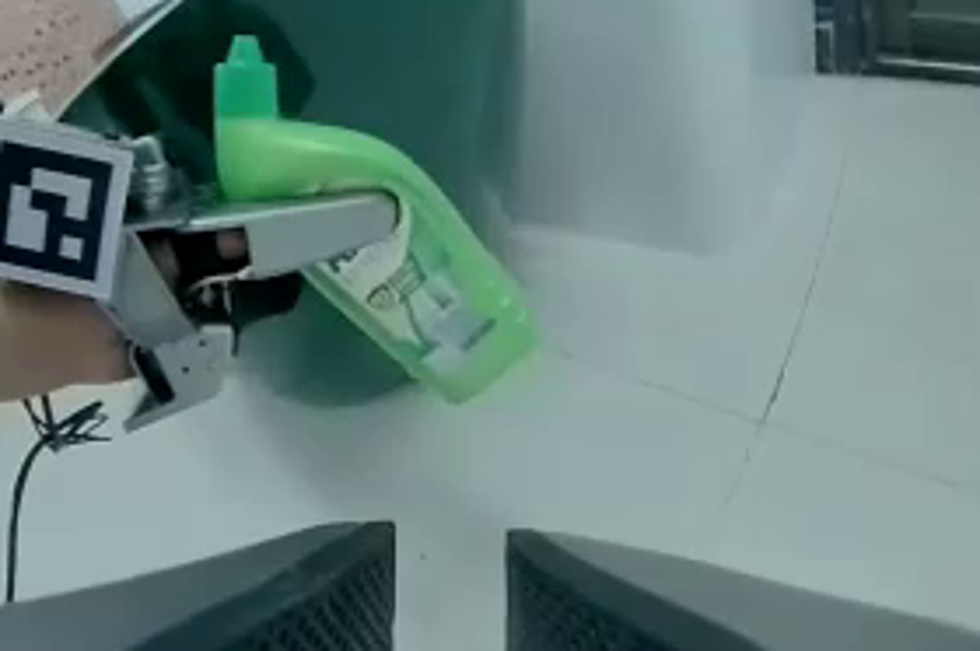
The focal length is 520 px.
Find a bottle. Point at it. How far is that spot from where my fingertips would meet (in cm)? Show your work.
Where the fingertips would meet: at (429, 519), depth: about 10.7 cm
Bottle: at (442, 309), depth: about 28.8 cm
Ahead = object depth - fingertip depth = 28.8 - 10.7 = 18.1 cm
Right of the fingertips: about -0.4 cm
Down from the fingertips: about -3.2 cm
Distance = sqrt(ahead^2 + right^2 + down^2) = sqrt(18.1^2 + (-0.4)^2 + (-3.2)^2) = 18.4 cm
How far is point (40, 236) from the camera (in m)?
0.19
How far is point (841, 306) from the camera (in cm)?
68.8
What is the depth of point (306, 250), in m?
0.25
